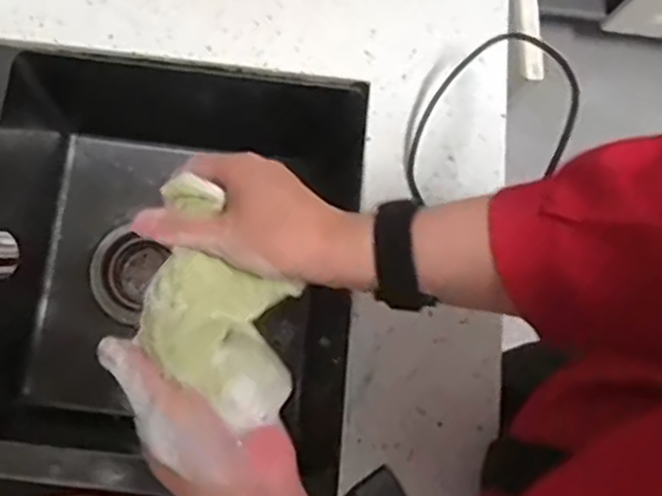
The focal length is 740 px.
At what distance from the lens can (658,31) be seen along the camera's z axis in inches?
55.73

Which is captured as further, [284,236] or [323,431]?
[323,431]

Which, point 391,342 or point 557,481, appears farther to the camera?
point 391,342

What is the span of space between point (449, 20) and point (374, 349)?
0.960 feet

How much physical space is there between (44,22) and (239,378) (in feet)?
1.206

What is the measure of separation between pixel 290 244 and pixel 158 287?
0.082 m

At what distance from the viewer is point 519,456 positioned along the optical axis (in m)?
0.474

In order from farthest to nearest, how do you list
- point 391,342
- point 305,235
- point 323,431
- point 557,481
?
point 323,431
point 391,342
point 305,235
point 557,481

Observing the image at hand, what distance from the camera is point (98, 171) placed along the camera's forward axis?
31.34 inches

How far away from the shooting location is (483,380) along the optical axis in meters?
0.595

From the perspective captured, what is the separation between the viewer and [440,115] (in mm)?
628

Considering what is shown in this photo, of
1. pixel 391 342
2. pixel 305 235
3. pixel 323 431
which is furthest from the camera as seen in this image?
pixel 323 431

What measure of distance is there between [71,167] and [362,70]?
0.356 metres

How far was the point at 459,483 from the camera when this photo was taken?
1.899 ft

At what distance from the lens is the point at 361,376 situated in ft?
1.931

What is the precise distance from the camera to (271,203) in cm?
43.9

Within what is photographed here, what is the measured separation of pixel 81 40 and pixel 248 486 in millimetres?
403

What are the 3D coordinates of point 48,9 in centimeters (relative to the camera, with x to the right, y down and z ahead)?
(-24.0, -20.2, 59.6)

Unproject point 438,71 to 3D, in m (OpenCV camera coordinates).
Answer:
(0.091, -0.151, 0.633)

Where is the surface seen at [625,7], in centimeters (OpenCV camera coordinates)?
(53.0, -43.9, 136.7)

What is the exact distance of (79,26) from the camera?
0.600 metres

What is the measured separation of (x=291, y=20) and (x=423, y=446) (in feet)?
1.182

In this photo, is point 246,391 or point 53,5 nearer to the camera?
point 246,391
